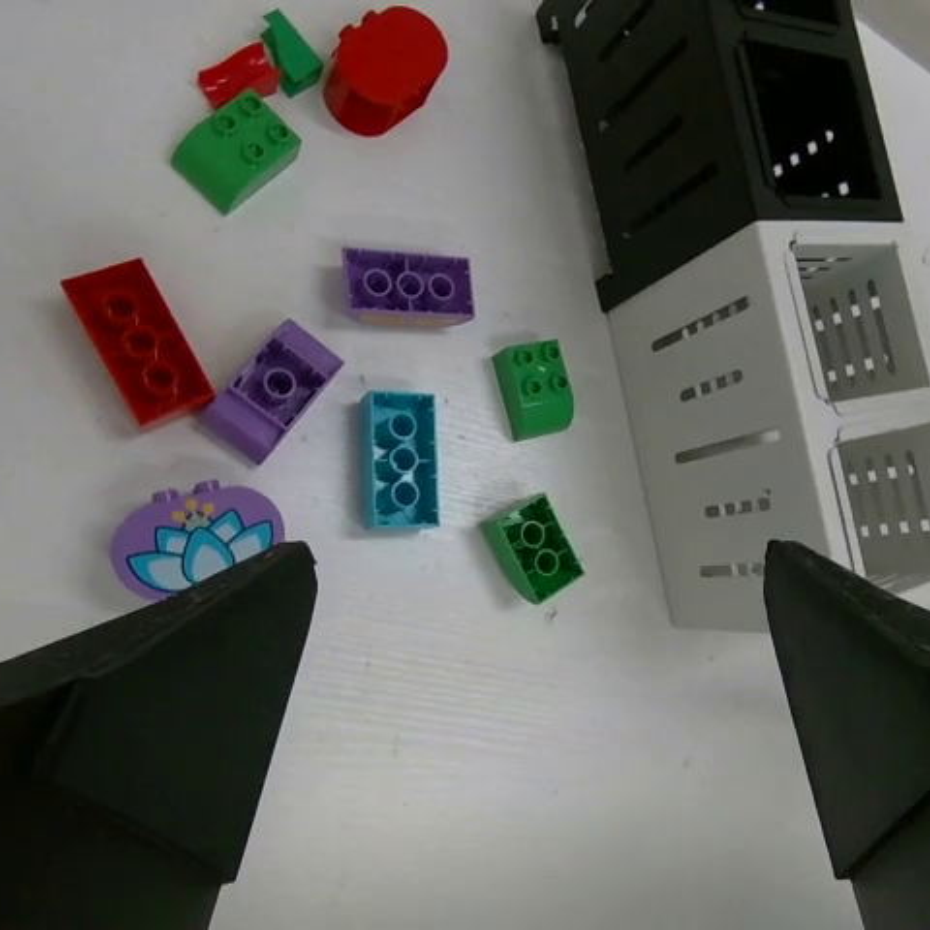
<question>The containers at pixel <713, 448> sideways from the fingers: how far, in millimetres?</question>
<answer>Right 83 mm</answer>
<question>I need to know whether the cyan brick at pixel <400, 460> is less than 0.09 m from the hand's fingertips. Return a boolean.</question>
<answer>False</answer>
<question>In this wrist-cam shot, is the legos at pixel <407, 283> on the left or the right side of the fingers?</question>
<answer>Left</answer>
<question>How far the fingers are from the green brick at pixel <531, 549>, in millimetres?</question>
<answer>234 mm</answer>
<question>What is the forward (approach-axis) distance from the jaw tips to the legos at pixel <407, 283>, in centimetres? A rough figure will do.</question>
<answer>23 cm</answer>
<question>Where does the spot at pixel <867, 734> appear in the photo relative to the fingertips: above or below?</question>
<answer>Below</answer>
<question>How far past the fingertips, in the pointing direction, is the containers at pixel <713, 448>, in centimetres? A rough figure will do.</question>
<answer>17 cm</answer>
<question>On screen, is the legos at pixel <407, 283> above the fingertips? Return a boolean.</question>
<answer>True</answer>
